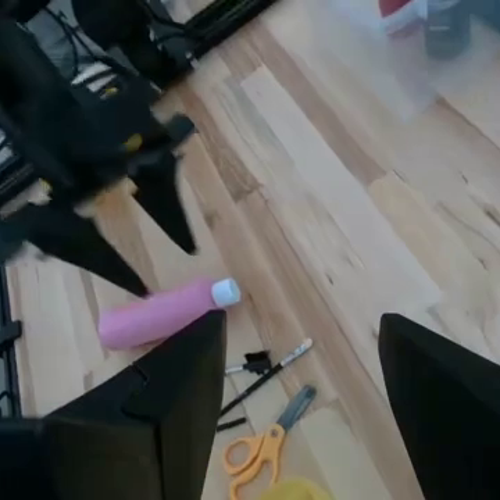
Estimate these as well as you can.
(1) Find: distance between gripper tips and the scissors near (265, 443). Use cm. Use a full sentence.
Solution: From the end effector fingertips to the scissors near (265, 443) it is 34.7 centimeters.
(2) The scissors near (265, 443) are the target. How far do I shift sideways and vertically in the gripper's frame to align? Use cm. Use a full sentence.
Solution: To line the gripper up with the scissors near (265, 443) in its own frame, it should move 0.8 centimeters to the left and 25.7 centimeters down.
